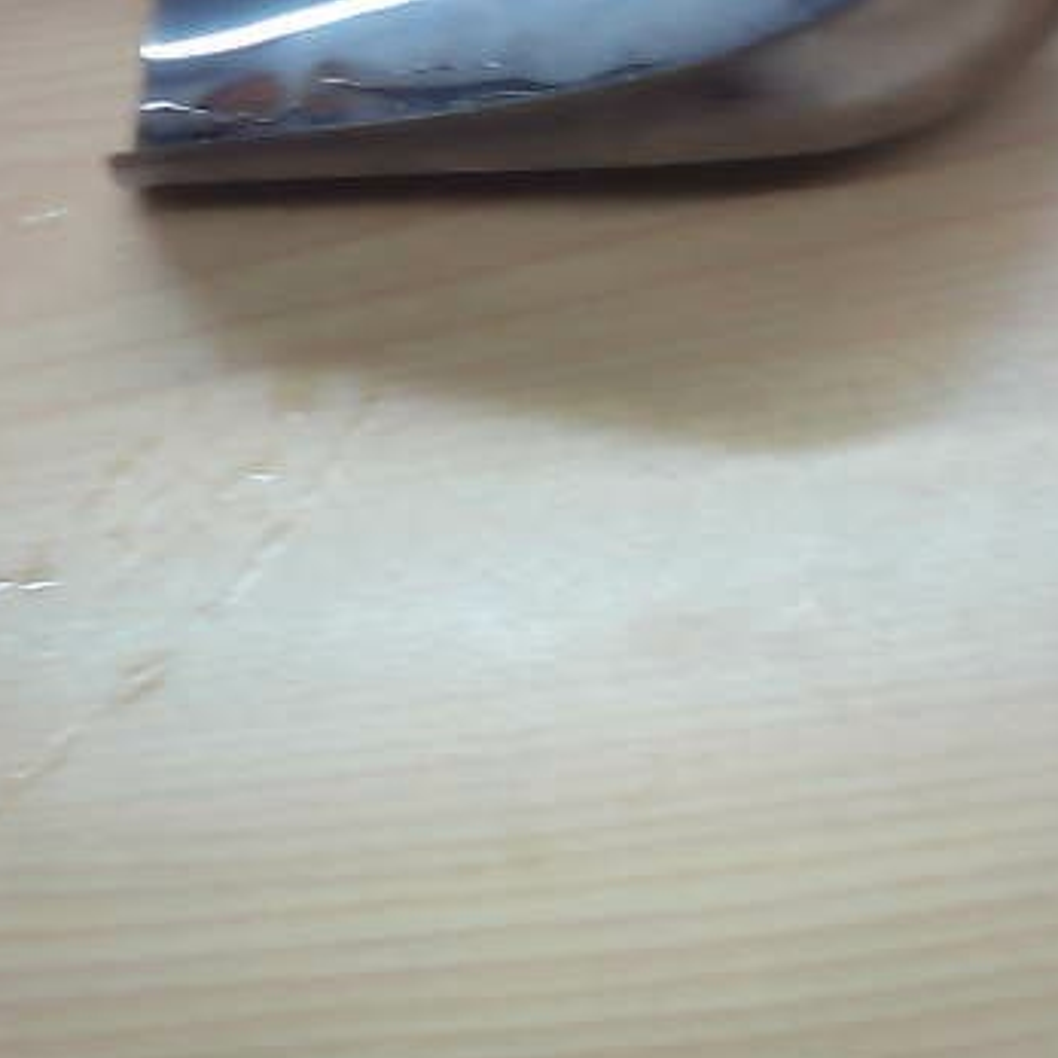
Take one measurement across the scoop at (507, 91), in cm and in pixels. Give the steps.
Actual size ≈ 13.0 cm
Endpoints: (144, 91), (983, 91)
Apparent size = 983 - 144 = 839 px
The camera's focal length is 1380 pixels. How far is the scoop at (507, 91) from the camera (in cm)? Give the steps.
Distance = focal length × actual size / apparent size = 1380 × 13.0 / 839 = 21.4 cm
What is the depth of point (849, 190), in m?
0.210
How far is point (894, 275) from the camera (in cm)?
20.2
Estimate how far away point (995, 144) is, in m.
0.211
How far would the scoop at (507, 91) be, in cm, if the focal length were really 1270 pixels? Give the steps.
Distance = focal length × actual size / apparent size = 1270 × 13.0 / 839 = 19.7 cm
